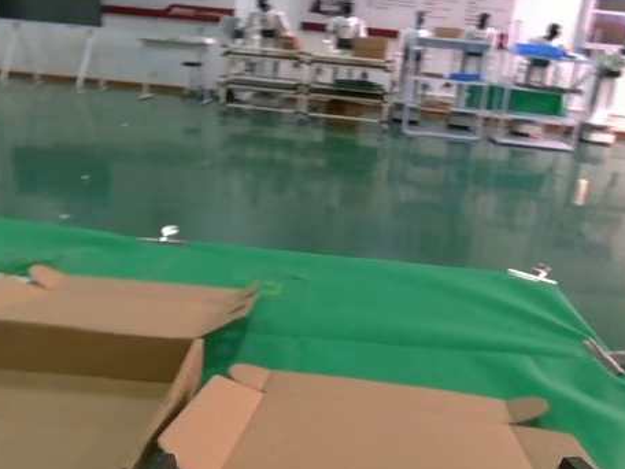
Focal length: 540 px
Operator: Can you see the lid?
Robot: Yes.
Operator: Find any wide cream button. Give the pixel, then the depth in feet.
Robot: Not found.
